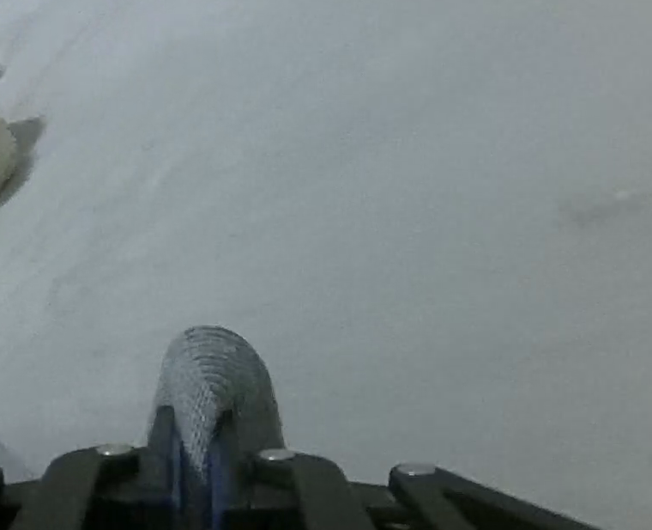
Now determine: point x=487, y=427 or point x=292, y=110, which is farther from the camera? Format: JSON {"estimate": "point x=292, y=110"}
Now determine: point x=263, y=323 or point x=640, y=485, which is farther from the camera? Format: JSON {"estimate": "point x=263, y=323"}
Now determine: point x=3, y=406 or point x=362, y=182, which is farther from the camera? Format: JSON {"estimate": "point x=362, y=182"}
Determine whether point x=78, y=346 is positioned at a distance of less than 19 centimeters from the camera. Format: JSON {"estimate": false}
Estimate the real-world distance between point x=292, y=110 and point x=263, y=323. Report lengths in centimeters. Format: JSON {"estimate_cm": 17.9}
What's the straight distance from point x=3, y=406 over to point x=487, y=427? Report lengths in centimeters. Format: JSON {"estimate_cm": 22.4}
